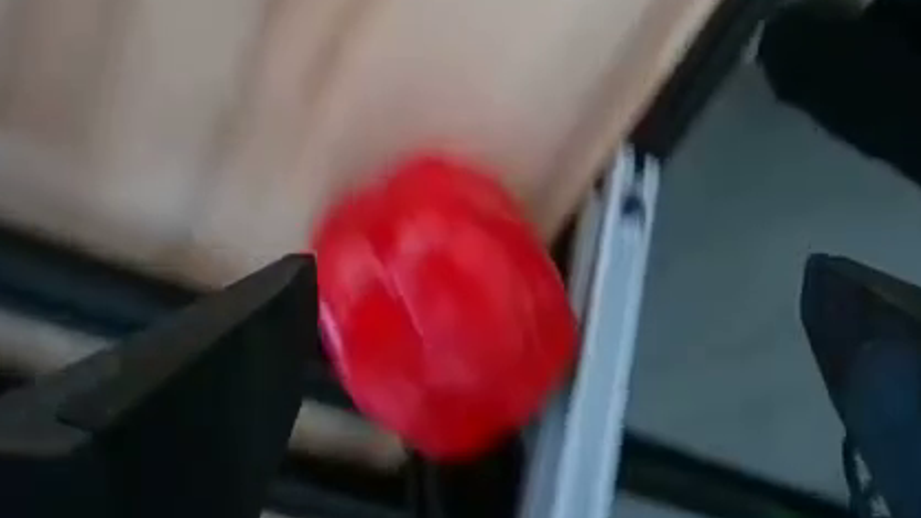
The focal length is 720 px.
[INFO] fingertip distance (the wrinkled red toy pepper): 9.7cm
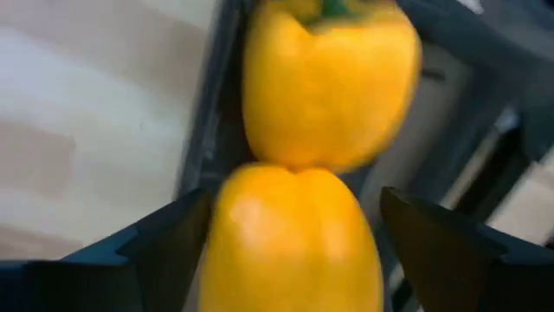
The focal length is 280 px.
[INFO] fingertip distance (the glossy yellow toy pepper at (331, 70)): 5.1cm
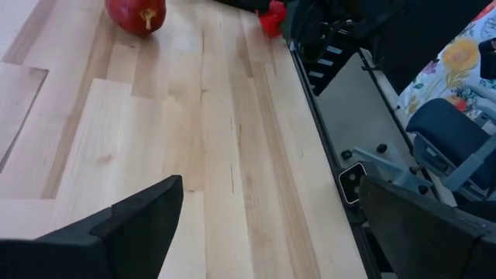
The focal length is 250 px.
[INFO] fingertip distance (the wrinkled red toy pepper at (273, 18)): 44.1cm
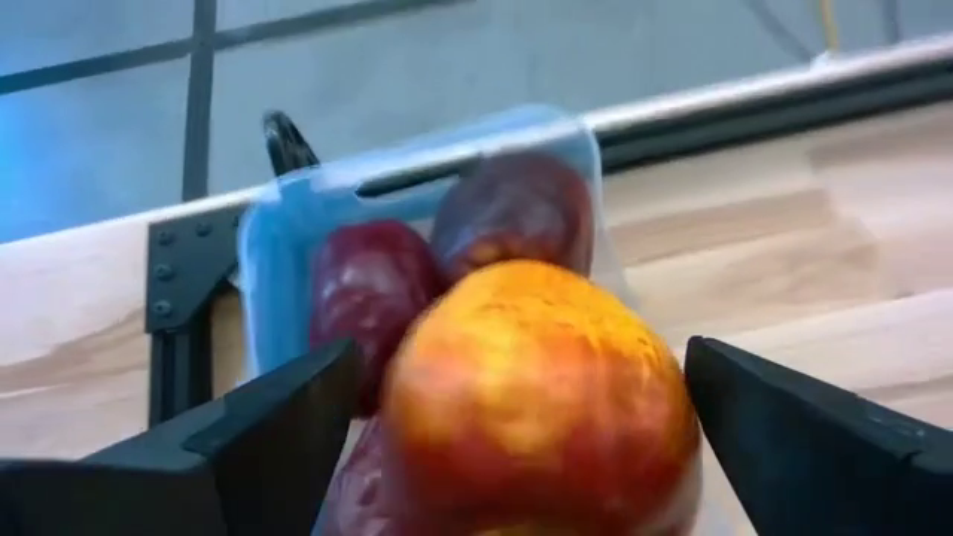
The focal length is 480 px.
[INFO] fingertip distance (the fruit at (514, 213)): 4.8cm
